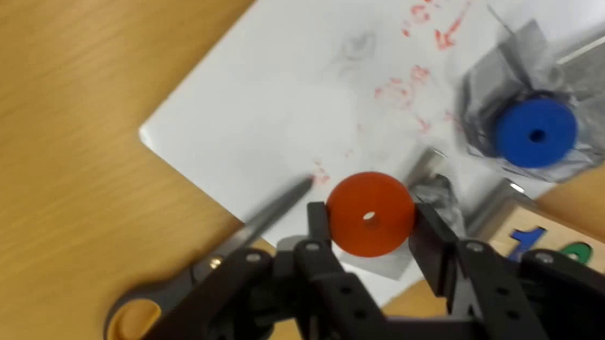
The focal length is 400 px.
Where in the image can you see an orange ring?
(365, 194)

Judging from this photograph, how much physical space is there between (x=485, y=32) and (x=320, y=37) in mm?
85

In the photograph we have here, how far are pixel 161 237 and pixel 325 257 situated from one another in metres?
0.166

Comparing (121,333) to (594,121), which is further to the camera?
(121,333)

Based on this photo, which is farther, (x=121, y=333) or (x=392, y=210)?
(x=121, y=333)

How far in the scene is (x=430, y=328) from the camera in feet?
0.305

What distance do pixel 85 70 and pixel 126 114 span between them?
0.030 metres

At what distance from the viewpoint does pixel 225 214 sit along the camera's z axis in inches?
9.79

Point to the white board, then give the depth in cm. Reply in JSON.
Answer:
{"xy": [253, 124], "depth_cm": 21.9}

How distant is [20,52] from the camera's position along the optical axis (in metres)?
0.202

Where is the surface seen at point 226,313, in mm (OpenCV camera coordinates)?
(-18, 35, 95)

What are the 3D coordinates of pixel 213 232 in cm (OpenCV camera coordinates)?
(-5.7, 4.0, 25.4)

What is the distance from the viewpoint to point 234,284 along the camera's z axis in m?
0.105

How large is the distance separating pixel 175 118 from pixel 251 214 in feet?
0.239

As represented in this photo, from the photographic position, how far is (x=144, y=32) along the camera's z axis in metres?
0.200

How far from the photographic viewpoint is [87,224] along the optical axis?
9.71 inches

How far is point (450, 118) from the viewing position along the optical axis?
0.226m

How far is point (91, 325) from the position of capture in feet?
0.933

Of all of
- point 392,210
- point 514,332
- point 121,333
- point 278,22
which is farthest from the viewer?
point 121,333
